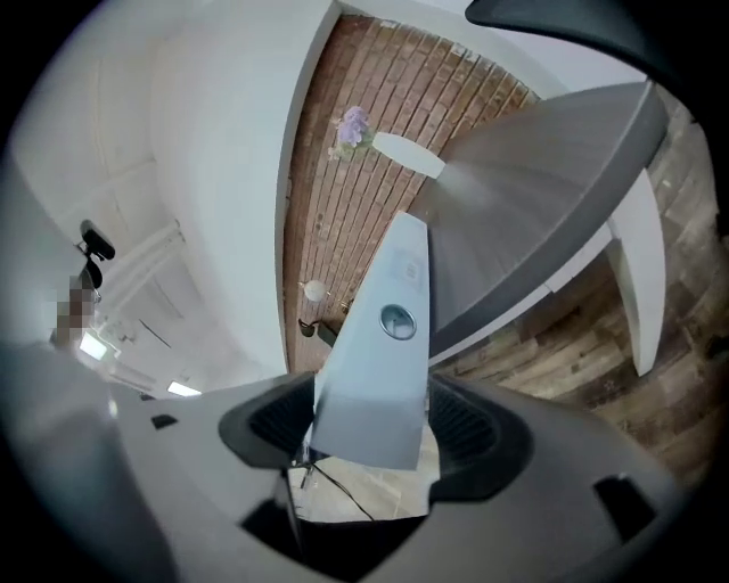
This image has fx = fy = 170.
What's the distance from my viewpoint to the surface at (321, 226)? Approx. 1022 millimetres
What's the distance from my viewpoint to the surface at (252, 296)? Approx. 1628 millimetres
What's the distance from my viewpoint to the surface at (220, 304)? Approx. 2179 millimetres
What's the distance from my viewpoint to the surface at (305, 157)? Approx. 747 millimetres
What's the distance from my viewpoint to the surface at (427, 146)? Approx. 592 millimetres
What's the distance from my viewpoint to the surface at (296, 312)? Approx. 1829 millimetres
